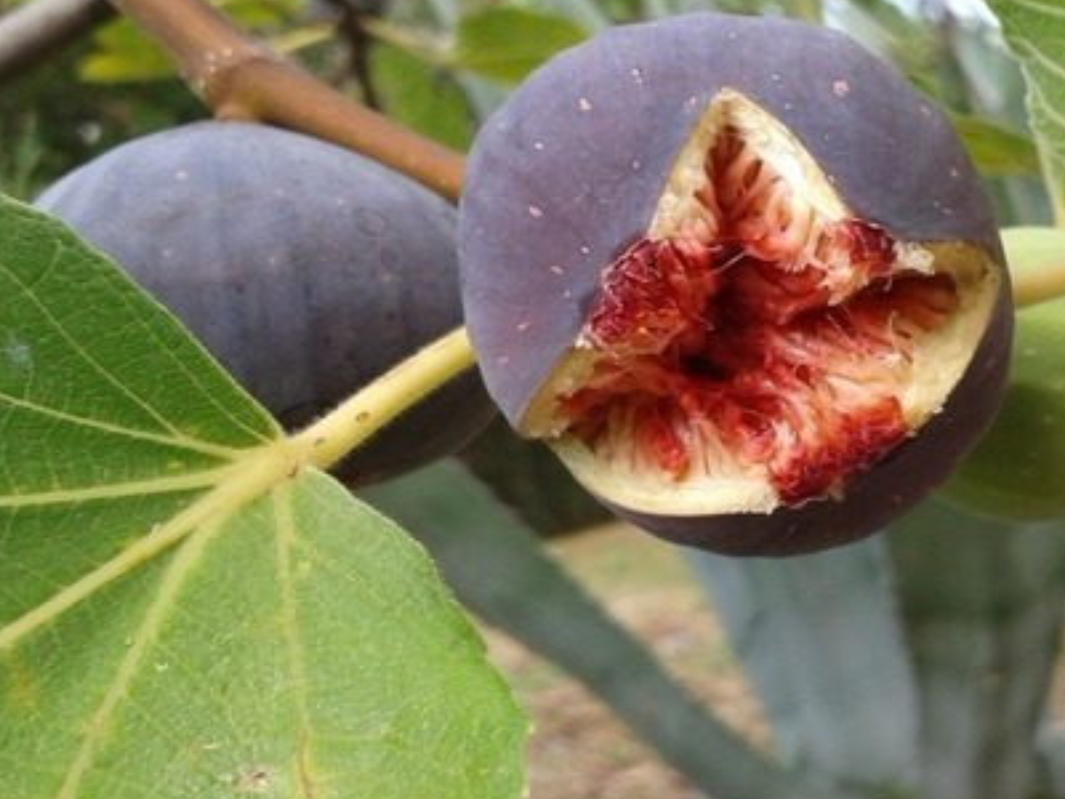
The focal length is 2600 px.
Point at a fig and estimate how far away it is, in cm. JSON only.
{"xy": [733, 280], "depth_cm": 24.6}
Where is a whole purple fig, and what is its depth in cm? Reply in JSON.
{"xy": [288, 272], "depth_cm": 27.9}
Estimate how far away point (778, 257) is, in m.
0.240
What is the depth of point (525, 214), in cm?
23.4
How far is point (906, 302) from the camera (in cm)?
24.3
